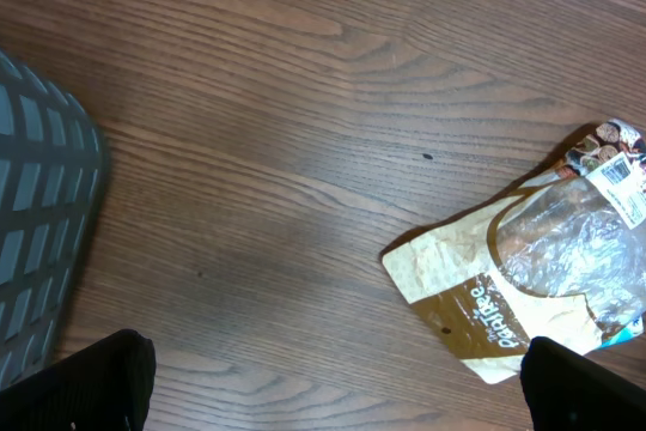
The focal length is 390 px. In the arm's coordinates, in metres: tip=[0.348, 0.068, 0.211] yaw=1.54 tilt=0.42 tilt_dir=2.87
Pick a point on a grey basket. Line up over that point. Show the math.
Grey basket: pixel (29, 150)
Where the gripper would land: (306, 243)
Offset right in the image ≈ -0.135 m
Offset up in the image ≈ 0.059 m
Image right, in the arm's axes = (cos(yaw), sin(yaw)) = (cos(1.54), sin(1.54)) = (0.031, 1.000)
Image up, in the arm's axes = (-sin(yaw), cos(yaw)) = (-1.000, 0.031)
Move = offset right × image right + offset up × image up = -0.135 × (0.031, 1.000) + 0.059 × (-1.000, 0.031) = (-0.063, -0.133) m
New position = tip + move = (0.348, 0.068) + (-0.063, -0.133) = (0.285, -0.065) m
Length of the move = √((-0.063)² + (-0.133)²) = 0.147 m
Lined up before the move (within 0.02 m)? 0.147 ≥ 0.02, so no
